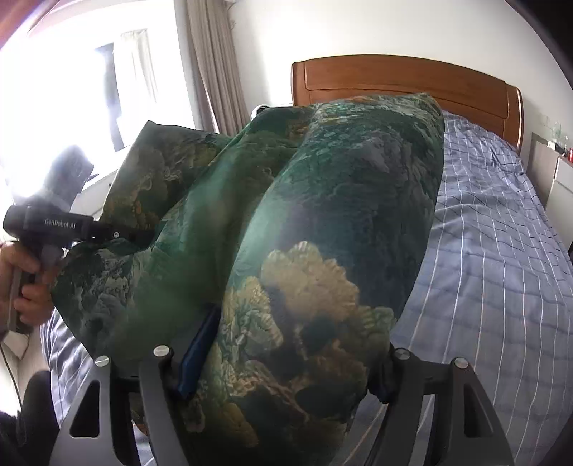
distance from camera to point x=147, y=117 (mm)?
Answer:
Roughly 1765 millimeters.
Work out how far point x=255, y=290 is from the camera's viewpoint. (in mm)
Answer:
About 75 millimeters.
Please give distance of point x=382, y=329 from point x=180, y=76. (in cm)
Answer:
246.1 centimeters
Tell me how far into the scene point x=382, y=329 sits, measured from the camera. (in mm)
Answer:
I'd estimate 65 millimeters.
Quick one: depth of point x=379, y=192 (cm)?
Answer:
Roughly 7.4 centimeters from the viewpoint.
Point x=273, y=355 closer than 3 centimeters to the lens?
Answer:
No
